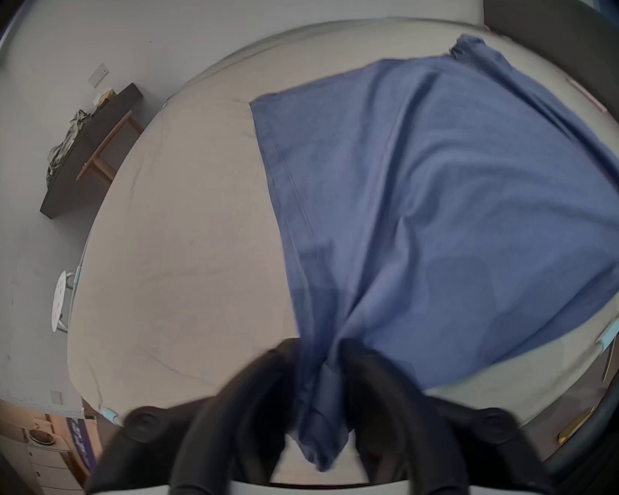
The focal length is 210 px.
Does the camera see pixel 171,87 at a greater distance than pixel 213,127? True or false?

True.

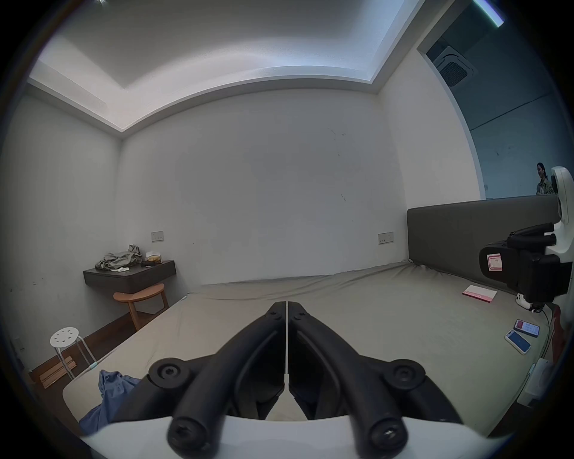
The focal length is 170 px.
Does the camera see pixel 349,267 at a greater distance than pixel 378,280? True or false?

True.

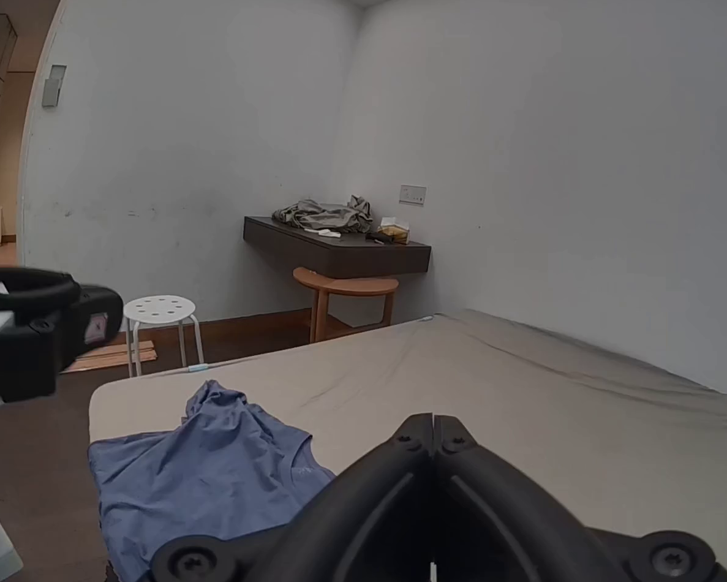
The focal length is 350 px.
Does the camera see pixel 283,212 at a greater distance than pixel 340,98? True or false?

False.

